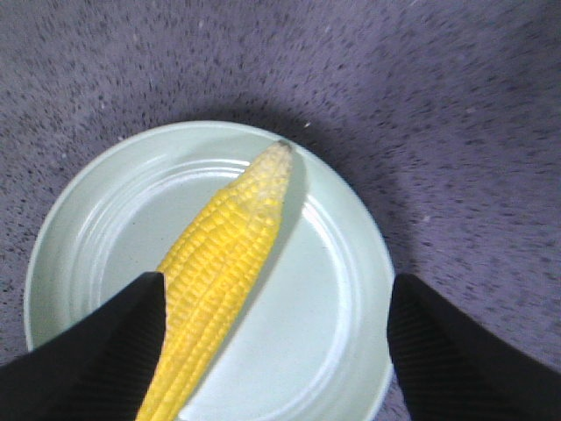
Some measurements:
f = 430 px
- end effector to the white plate axial: 76 mm.
- the white plate left-right offset from the fingertips: Right by 14 mm.
- Camera frame vertical offset sign from the tool axis for the white plate: Down.
